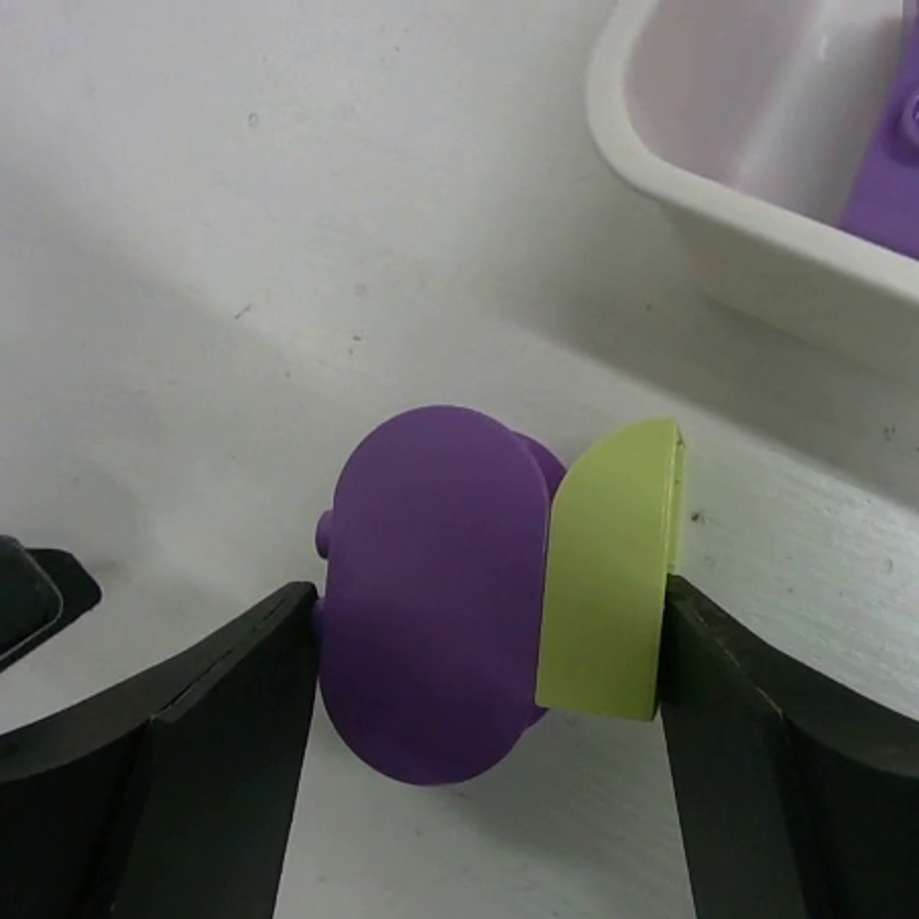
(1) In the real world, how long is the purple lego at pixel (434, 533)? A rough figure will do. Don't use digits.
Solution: Six centimetres.
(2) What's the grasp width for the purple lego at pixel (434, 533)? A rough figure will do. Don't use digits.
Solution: Four centimetres.
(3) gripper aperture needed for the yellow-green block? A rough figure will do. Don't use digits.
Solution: Two centimetres.
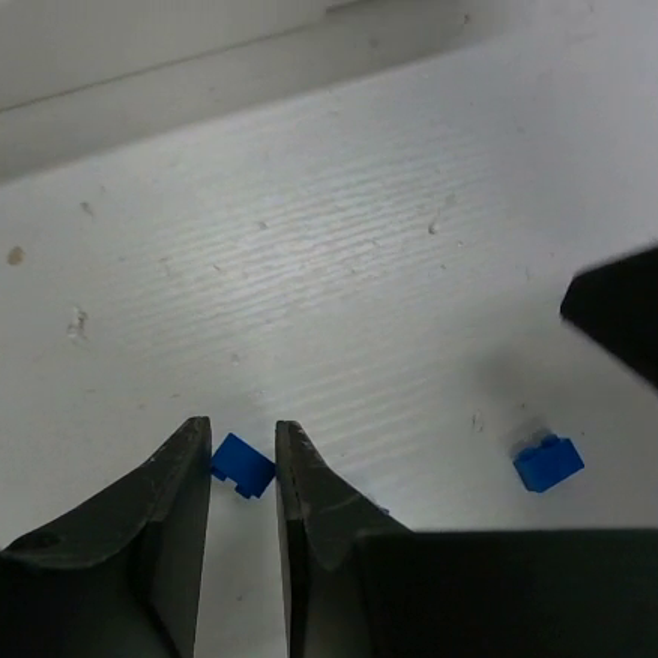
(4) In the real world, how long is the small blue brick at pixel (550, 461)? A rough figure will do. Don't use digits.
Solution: Two centimetres.
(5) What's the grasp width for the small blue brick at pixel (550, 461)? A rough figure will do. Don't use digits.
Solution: One centimetre.
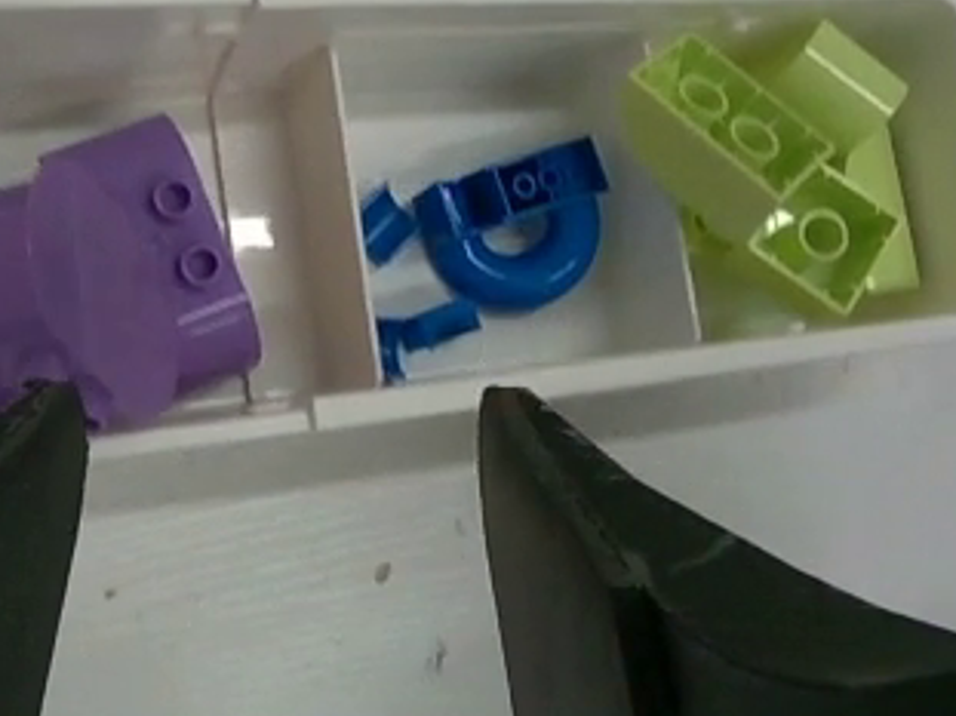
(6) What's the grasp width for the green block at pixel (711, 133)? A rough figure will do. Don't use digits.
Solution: Five centimetres.
